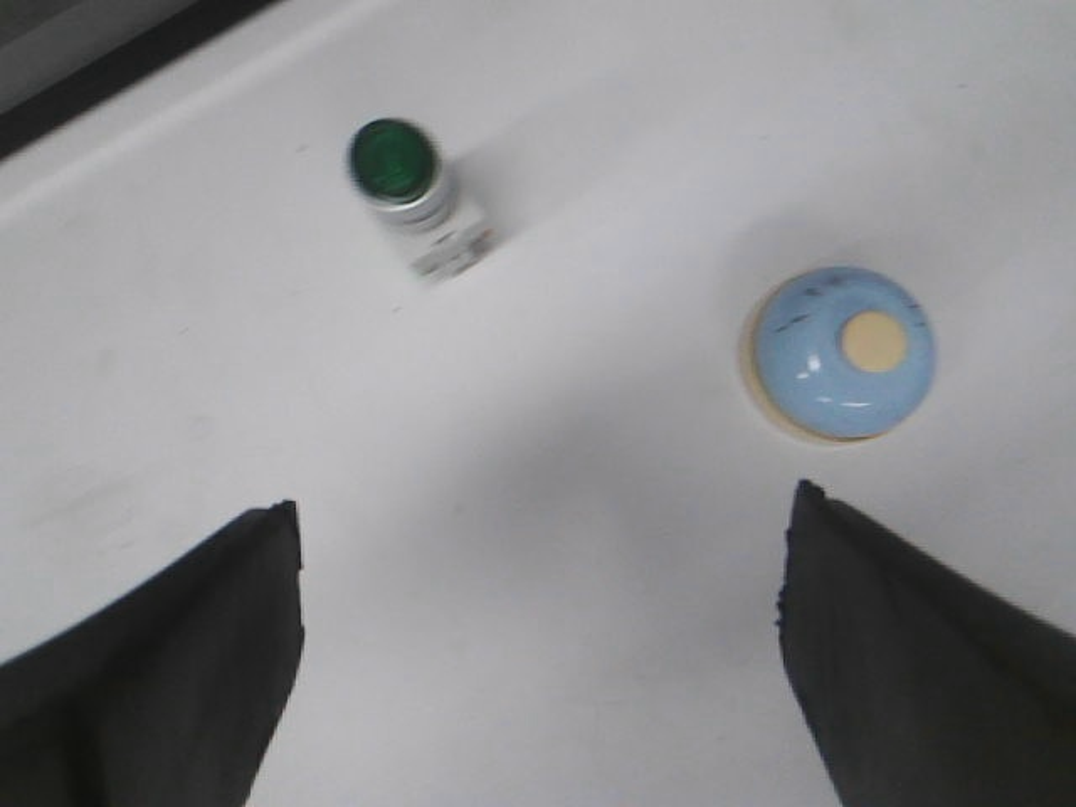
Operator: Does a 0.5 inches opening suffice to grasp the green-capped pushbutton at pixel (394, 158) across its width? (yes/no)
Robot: No
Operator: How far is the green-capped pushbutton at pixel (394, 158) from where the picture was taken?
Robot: 9.0 inches
